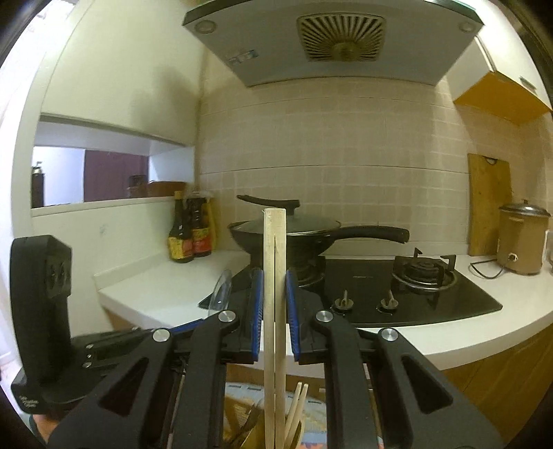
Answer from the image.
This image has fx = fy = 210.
Which is nearest the camera out of the point at column 106, row 213 and the point at column 198, row 192?
The point at column 106, row 213

So how far is the point at column 198, row 192 from the point at column 135, row 231 in mm? No need to be exact.
377 mm

Depth to the point at column 135, row 231, please. Report lengths in mm. No need to be exact.
627 mm

I want to know how far the point at column 310, row 286 is from the camera. Report lengths in mm. No need to be exact.
543 mm

Need depth of the point at column 437, row 342 from the camera. Report lengths in mm. No need to be exact.
245 mm

between the point at column 239, row 135 and the point at column 247, row 311 which is further from camera
The point at column 239, row 135

